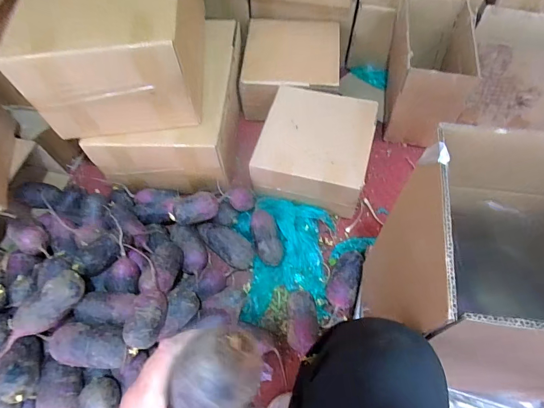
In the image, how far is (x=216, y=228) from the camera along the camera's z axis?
81.7cm

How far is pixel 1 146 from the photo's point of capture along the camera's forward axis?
760 millimetres

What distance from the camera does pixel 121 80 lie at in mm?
650

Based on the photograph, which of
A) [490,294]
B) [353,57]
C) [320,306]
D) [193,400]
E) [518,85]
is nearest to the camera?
[193,400]

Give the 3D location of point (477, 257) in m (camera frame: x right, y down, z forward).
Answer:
(0.308, 0.081, 0.534)

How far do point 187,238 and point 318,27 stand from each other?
68.2 cm

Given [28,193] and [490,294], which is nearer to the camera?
[490,294]

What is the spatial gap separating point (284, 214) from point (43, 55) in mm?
545

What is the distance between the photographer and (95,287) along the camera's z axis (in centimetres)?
70.4

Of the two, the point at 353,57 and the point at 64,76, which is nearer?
the point at 64,76

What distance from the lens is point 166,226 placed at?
2.753 feet

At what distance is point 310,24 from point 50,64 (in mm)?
681

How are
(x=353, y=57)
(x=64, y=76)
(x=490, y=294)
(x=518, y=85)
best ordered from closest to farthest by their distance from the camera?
(x=490, y=294) → (x=64, y=76) → (x=518, y=85) → (x=353, y=57)

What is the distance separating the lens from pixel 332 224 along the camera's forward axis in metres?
0.85

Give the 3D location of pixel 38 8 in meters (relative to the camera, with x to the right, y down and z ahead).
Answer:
(-0.425, -0.355, 0.649)

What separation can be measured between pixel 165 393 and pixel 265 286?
0.51 m

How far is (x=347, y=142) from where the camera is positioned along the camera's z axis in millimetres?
797

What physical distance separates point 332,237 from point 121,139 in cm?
51.8

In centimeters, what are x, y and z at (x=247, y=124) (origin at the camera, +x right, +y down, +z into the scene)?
(-6.9, -22.5, 100.6)

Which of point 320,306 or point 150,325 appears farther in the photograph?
point 320,306

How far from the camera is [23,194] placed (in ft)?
2.84

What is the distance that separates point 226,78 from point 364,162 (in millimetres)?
371

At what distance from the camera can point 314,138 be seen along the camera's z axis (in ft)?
2.67
